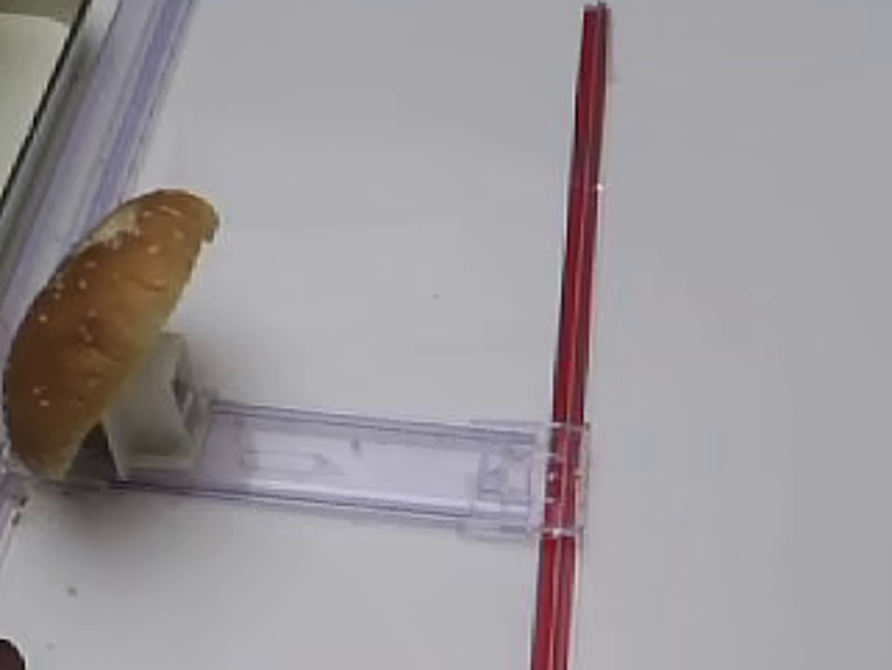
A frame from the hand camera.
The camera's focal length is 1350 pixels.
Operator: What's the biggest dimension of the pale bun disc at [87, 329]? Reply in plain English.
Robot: Maybe 0.081 meters.
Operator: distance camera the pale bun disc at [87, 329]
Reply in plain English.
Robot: It's about 0.340 meters away.
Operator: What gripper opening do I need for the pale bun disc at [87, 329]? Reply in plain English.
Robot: Somewhere near 0.032 meters.
